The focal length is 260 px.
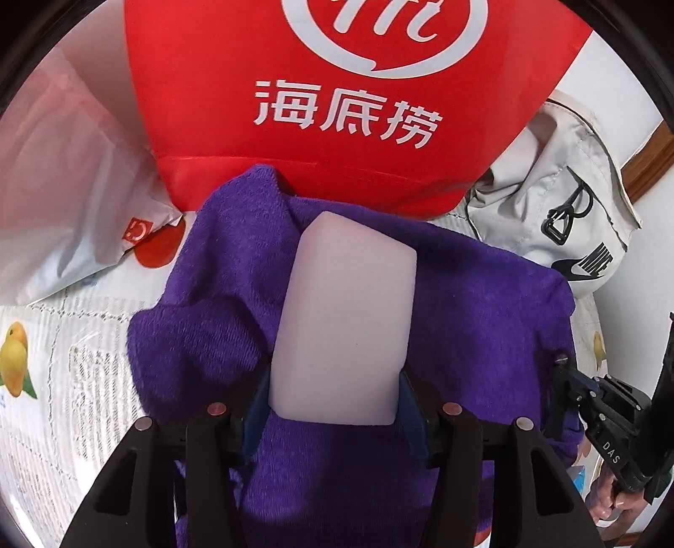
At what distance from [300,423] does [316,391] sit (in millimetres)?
51

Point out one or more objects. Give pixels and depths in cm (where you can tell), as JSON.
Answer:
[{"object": "white foam block", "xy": [343, 321], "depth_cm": 9.4}, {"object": "patterned tablecloth", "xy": [55, 337]}, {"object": "purple towel", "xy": [464, 304], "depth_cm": 18.5}, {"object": "grey Nike backpack", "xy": [560, 202]}, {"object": "red Haidilao bag", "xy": [337, 84], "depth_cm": 9.0}, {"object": "translucent plastic bag", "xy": [72, 177]}]

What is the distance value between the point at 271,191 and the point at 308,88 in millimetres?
59

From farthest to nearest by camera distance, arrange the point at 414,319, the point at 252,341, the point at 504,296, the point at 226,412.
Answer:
1. the point at 504,296
2. the point at 414,319
3. the point at 252,341
4. the point at 226,412

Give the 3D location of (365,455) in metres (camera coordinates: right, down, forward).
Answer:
(0.018, 0.093, 0.128)

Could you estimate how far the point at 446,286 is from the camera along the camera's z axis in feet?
0.607

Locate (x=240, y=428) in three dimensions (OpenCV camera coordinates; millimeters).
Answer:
(-28, 41, 67)

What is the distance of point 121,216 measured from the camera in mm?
124

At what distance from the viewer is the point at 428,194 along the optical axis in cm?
16.8

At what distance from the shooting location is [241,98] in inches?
3.58

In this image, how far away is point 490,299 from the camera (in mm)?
194

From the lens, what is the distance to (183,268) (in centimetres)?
11.2

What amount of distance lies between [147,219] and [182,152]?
0.200 ft

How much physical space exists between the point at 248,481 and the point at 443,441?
0.109 meters

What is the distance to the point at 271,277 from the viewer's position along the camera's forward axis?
134mm

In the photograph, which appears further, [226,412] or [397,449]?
[397,449]

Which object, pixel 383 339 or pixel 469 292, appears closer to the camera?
pixel 383 339

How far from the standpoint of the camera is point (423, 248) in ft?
0.548
